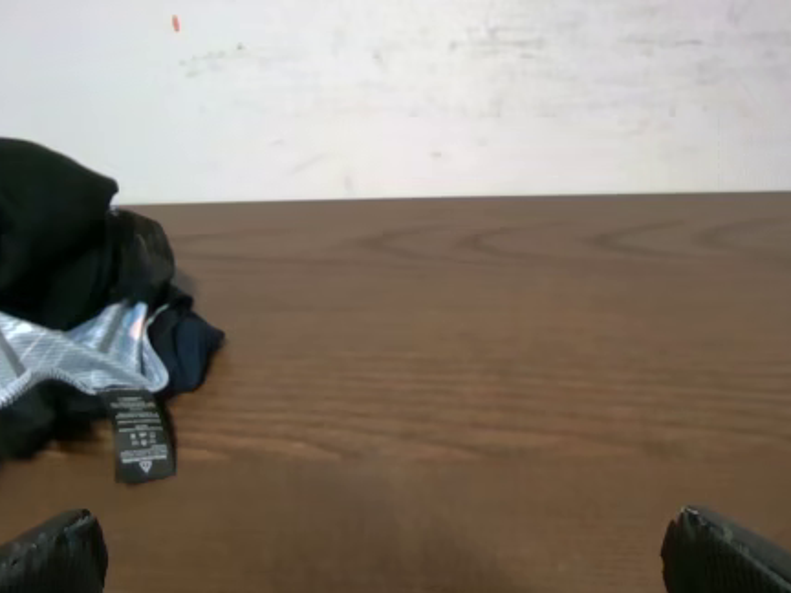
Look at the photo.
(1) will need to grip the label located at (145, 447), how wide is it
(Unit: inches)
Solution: 1.0 in
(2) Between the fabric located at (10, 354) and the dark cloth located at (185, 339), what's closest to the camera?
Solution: the fabric
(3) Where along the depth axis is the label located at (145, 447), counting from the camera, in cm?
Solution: 30.2 cm
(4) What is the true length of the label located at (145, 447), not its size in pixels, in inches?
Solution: 1.9 in
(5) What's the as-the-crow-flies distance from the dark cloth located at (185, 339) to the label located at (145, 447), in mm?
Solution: 82 mm
